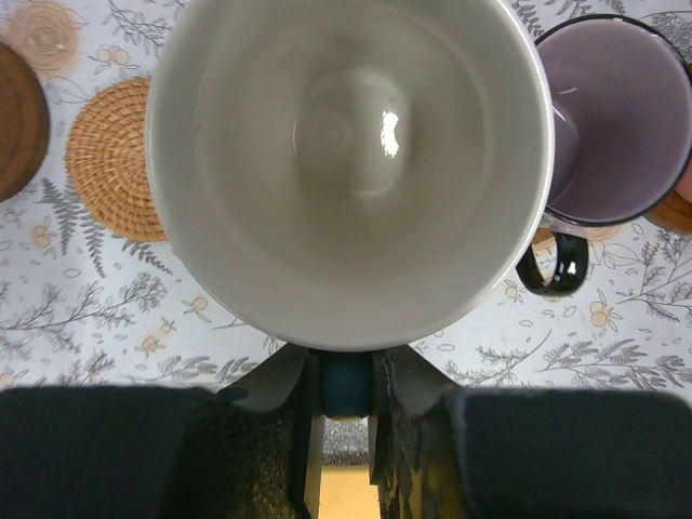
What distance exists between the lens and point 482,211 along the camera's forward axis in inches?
4.04

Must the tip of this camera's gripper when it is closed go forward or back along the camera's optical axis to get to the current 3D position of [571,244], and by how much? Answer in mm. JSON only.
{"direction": "forward", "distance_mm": 43}

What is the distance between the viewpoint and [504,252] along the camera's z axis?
0.307 feet

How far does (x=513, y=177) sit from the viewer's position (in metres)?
0.10

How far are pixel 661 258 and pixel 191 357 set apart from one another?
0.32m

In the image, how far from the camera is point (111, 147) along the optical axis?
25.6 cm

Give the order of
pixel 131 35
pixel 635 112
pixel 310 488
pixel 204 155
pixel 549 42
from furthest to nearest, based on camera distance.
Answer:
pixel 131 35 > pixel 635 112 > pixel 549 42 > pixel 204 155 > pixel 310 488

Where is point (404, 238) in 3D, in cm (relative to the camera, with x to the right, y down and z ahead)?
(1.5, -0.7, 11.5)

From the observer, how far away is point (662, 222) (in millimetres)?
272

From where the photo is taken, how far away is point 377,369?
91 mm

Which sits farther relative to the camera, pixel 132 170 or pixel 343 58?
pixel 132 170

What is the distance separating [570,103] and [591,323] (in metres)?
0.14

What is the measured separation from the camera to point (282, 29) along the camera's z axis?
10.0cm

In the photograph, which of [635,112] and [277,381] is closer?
[277,381]

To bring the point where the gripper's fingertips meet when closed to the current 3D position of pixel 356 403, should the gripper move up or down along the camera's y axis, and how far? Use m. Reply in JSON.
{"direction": "down", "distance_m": 0.018}

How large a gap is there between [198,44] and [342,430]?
0.825 feet

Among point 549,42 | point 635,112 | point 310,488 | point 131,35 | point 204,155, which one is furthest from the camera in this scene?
point 131,35

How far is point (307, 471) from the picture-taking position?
0.07 meters

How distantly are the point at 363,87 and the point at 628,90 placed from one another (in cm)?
15.8

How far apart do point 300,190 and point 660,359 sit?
0.29 meters

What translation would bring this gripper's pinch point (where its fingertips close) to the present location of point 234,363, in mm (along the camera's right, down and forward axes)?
(-75, 46, 126)

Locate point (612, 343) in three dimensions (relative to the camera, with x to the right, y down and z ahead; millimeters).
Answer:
(178, 53, 284)

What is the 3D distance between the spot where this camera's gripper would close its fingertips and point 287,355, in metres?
0.05

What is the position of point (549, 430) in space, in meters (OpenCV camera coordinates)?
(0.015, 0.013, 0.032)

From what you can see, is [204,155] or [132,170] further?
[132,170]

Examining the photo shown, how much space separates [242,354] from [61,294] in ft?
0.40

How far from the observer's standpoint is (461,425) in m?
0.03
